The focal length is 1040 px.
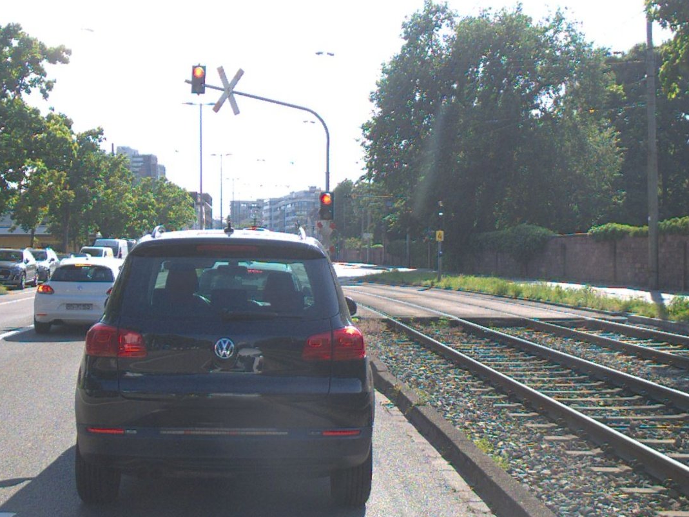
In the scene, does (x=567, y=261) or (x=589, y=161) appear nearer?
(x=567, y=261)

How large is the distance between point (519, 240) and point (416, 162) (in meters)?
18.8

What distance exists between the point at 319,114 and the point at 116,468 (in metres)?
23.6

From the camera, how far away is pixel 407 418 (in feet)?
33.5

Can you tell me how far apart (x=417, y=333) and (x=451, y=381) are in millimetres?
6428

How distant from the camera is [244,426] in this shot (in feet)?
18.9

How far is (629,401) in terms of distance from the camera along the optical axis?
1155 centimetres

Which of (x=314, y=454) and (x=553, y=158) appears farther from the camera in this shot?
(x=553, y=158)

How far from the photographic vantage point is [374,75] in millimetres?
78240

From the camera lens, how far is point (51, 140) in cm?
4882

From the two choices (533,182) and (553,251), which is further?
(533,182)

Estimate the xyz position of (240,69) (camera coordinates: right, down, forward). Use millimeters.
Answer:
(-2871, -4953, 28484)

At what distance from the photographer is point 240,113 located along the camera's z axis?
2858 cm

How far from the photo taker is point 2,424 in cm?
906

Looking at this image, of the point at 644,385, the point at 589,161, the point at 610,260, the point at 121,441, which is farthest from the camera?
the point at 589,161

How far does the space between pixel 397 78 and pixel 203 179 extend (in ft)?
50.4

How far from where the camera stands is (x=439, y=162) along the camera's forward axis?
72.1 metres

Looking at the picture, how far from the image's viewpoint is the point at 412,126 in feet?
244

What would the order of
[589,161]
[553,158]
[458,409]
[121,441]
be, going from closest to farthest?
[121,441] → [458,409] → [553,158] → [589,161]

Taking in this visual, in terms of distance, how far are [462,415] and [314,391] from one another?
14.8 ft

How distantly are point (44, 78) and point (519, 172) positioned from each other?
99.1 feet

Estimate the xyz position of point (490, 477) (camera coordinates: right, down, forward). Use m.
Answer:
(0.99, 1.41, 7.13)

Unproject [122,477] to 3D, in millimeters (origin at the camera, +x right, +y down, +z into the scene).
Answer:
(-1232, 1158, 5721)
